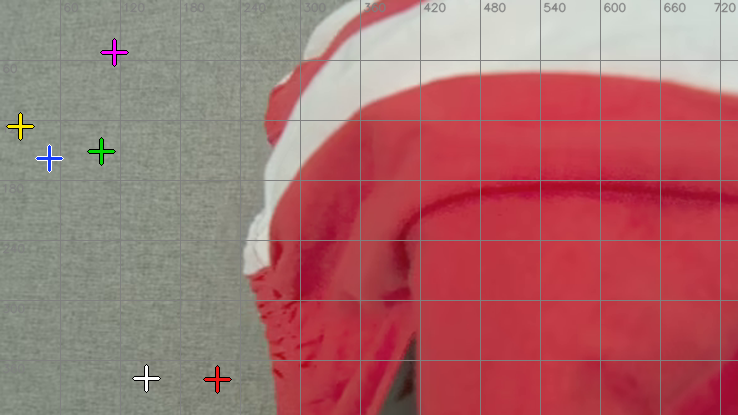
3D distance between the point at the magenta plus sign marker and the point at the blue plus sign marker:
5.1cm
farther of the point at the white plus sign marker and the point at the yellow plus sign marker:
The point at the yellow plus sign marker
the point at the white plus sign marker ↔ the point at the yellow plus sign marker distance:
12.3cm
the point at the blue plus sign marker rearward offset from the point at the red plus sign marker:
4.1cm
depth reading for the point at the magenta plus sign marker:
27.4cm
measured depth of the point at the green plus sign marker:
26.4cm
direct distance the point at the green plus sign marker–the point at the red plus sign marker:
10.5cm
